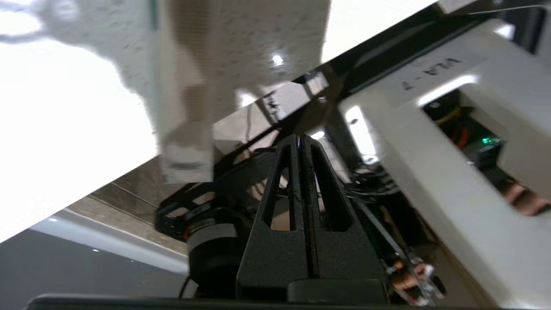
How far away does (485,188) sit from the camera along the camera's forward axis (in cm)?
21.8

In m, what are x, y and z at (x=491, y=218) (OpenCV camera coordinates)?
(0.160, 0.044, 0.206)

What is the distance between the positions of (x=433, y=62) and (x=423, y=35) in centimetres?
4.5

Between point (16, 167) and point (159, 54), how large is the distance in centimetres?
12.6

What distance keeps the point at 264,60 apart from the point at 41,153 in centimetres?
15.7

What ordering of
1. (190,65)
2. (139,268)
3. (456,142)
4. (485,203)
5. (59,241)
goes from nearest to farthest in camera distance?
1. (190,65)
2. (485,203)
3. (456,142)
4. (59,241)
5. (139,268)

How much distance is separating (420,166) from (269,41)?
17.5cm

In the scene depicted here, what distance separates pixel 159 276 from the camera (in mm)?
897

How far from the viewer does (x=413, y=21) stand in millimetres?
351

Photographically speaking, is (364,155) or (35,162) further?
(364,155)

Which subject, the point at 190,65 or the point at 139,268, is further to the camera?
the point at 139,268

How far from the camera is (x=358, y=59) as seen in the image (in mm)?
360

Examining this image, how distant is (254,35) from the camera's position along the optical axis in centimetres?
16.4

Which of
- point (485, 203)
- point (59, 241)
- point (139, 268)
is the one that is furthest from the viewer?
point (139, 268)

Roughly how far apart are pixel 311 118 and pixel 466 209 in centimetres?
18.8

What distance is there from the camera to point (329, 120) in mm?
337

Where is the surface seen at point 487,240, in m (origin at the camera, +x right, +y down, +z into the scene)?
(0.152, 0.059, 0.199)

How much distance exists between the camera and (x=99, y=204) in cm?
60.3

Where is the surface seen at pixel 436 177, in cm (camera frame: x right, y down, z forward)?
(13.8, 1.6, 23.8)

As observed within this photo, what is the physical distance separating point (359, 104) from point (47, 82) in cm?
28.1

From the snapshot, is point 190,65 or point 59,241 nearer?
point 190,65

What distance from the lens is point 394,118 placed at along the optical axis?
0.957 ft

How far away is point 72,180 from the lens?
0.203 m
